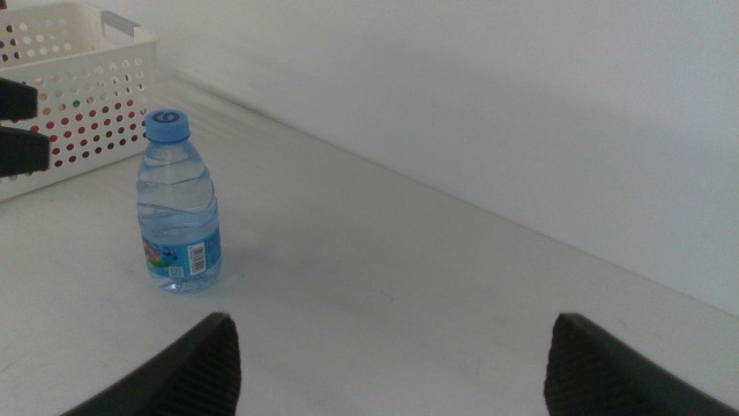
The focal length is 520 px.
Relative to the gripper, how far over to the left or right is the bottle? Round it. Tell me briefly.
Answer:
0.16 m left, roughly.
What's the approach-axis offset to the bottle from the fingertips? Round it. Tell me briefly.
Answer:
0.29 m forward.
